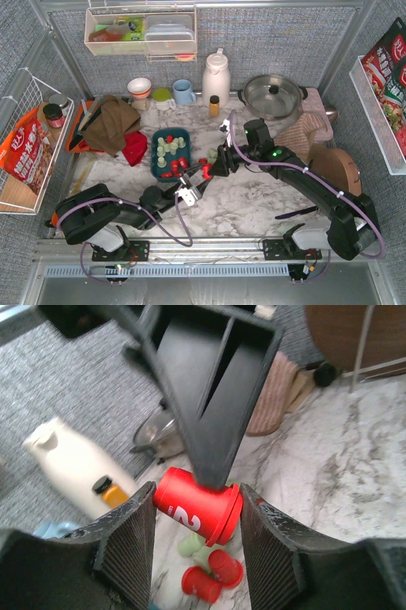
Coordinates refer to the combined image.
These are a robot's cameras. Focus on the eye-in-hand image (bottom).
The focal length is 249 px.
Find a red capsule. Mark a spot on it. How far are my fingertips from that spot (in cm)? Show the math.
Where the fingertips would meet: pixel (192, 488), depth ~ 15.0 cm
Red capsule: pixel (193, 511), depth ~ 12.4 cm
Ahead = object depth - fingertip depth = 12.4 - 15.0 = -2.6 cm
Right of the fingertips ~ 0.2 cm
Down from the fingertips ~ 0.8 cm
Distance = sqrt(ahead**2 + right**2 + down**2) = sqrt((-2.6)**2 + 0.2**2 + 0.8**2) = 2.7 cm
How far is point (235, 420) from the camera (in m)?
0.121
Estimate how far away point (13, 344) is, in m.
0.555
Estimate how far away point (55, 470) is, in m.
0.496
